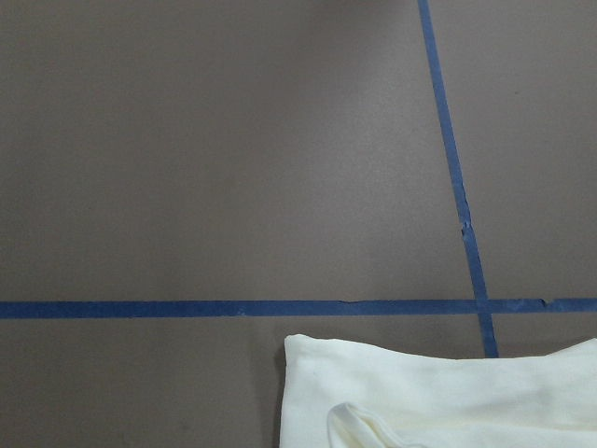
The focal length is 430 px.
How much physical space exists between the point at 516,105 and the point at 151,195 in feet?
1.02

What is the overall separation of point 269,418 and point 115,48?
0.29 m

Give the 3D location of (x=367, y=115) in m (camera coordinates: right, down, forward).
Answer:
(0.055, -0.089, 0.346)

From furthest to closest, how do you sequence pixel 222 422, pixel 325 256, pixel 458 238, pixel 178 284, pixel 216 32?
pixel 216 32
pixel 458 238
pixel 325 256
pixel 178 284
pixel 222 422

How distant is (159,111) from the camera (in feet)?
1.04

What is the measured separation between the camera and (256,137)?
1.056ft

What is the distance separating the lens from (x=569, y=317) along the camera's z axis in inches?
12.19

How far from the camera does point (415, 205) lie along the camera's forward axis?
1.061 feet

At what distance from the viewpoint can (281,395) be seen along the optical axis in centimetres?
26.0

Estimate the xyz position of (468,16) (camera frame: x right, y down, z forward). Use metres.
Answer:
(0.159, -0.197, 0.406)

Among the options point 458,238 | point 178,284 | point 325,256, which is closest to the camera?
point 178,284

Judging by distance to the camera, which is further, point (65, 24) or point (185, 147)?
point (65, 24)

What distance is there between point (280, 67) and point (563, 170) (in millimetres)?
248

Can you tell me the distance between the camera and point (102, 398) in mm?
245

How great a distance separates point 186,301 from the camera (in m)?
0.27

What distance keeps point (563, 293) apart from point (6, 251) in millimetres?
379

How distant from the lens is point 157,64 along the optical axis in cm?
33.1

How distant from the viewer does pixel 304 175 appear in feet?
1.04

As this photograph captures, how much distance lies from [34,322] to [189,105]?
0.18 metres

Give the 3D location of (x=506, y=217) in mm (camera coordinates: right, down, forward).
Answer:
(160, -7, 333)

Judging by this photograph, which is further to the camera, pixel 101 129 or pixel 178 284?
pixel 101 129

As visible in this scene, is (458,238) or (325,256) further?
(458,238)

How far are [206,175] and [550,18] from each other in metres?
0.38
